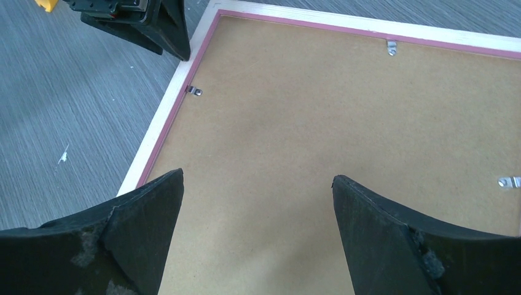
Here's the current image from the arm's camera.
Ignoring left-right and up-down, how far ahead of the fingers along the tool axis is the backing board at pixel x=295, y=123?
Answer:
9.9 centimetres.
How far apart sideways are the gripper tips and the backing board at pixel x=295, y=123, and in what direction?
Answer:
3.4 centimetres to the right.
